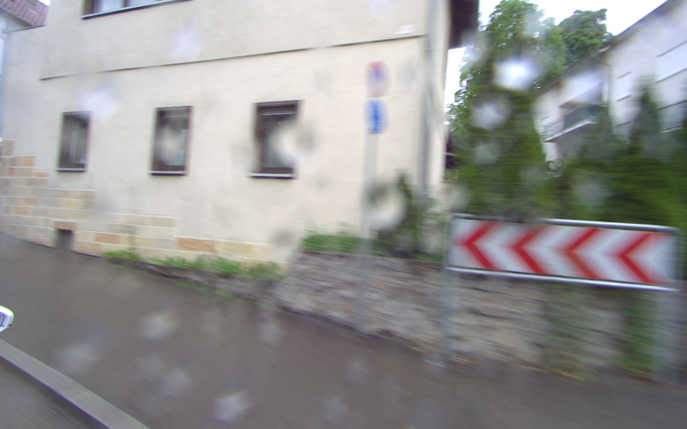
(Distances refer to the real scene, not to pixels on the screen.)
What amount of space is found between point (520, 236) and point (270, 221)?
12.3ft

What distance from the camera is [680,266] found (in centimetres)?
361

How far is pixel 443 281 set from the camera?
3.87 meters

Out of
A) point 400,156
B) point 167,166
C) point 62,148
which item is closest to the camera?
point 400,156

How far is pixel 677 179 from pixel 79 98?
1015 centimetres

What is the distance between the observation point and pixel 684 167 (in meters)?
4.32

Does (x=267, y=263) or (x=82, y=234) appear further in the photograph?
(x=82, y=234)

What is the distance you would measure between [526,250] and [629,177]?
4.91 feet

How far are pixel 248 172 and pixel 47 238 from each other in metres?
4.98

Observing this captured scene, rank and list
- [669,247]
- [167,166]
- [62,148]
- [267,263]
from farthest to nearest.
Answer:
1. [62,148]
2. [167,166]
3. [267,263]
4. [669,247]

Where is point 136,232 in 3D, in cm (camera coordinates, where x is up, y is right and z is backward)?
(-15, -402, -680)

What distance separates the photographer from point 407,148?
17.1ft

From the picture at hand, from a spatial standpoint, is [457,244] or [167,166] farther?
[167,166]

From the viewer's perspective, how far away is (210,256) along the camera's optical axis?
619 cm

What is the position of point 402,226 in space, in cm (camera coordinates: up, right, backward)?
(-3, 68, -424)

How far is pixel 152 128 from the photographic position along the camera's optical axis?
681 centimetres

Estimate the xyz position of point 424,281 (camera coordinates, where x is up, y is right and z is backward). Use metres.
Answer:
(-0.63, 0.90, -3.98)

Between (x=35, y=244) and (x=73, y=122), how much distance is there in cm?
266

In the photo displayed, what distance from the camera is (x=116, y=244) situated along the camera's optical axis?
6912 millimetres

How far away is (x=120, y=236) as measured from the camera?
272 inches

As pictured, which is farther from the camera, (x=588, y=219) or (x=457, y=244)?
(x=588, y=219)

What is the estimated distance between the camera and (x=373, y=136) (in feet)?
13.9

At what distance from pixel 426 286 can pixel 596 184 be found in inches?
197
